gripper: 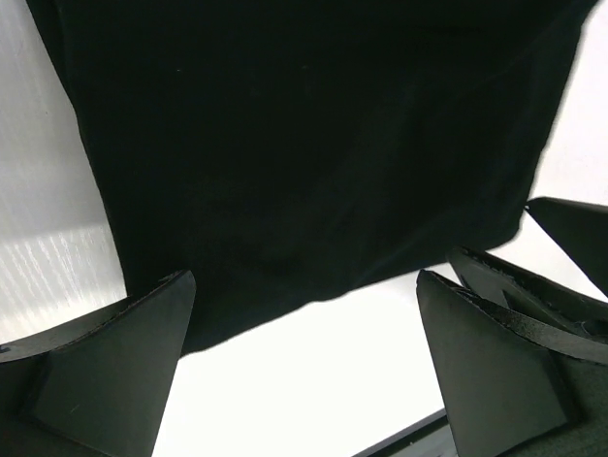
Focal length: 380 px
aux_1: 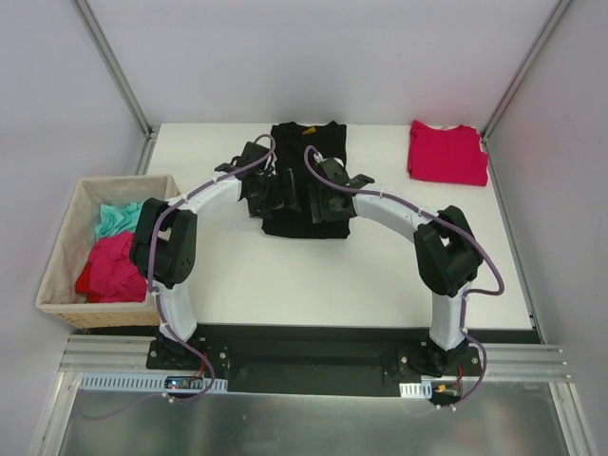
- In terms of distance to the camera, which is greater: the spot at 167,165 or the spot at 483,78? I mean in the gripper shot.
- It's the spot at 483,78.
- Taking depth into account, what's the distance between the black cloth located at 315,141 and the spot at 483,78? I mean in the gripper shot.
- Just about 9.3 centimeters.
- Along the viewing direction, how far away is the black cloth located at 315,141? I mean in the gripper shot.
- Its depth is about 16.7 centimeters.
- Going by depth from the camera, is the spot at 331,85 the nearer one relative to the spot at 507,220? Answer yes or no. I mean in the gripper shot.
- yes
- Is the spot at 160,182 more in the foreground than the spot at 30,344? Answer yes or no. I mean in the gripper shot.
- no
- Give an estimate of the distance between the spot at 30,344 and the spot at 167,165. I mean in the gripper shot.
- Around 7.9 centimeters.
